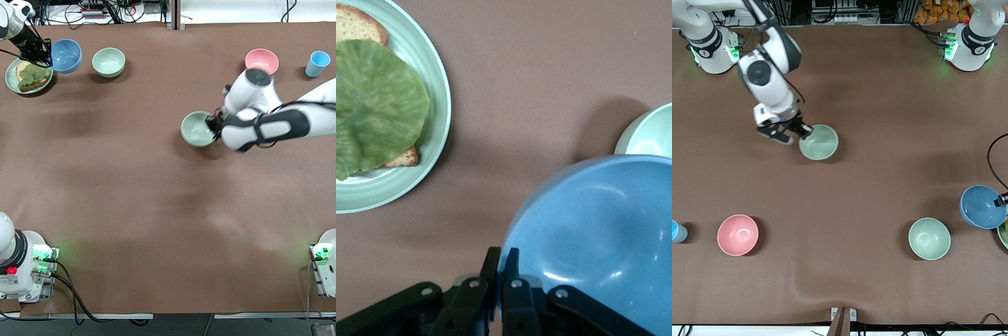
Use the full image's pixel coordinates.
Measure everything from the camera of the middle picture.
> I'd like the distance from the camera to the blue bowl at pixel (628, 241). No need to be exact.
Approximately 19 centimetres
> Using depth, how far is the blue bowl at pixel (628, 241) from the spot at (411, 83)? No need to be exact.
Approximately 22 centimetres
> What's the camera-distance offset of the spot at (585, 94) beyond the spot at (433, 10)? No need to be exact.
Approximately 4 centimetres
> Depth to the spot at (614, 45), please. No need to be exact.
Approximately 31 centimetres
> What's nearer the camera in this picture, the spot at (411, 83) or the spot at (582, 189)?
The spot at (582, 189)
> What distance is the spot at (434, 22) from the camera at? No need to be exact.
Approximately 27 centimetres
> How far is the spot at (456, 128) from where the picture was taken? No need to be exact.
Approximately 29 centimetres
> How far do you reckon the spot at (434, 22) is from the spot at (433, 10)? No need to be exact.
Approximately 1 centimetre
